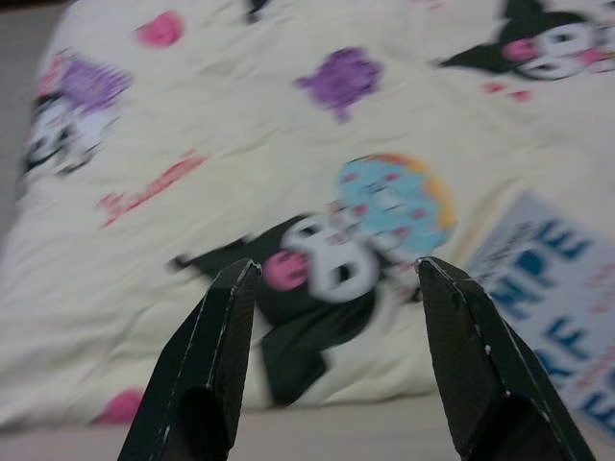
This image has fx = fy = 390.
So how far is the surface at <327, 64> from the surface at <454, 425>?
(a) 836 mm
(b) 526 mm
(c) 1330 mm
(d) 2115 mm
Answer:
b
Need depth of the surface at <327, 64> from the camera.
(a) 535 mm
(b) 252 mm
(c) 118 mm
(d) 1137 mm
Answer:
a
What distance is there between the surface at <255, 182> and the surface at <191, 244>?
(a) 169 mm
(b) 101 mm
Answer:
b
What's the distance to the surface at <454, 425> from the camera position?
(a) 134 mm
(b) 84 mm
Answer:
b
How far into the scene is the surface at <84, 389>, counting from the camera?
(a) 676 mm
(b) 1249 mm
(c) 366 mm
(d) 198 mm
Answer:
c
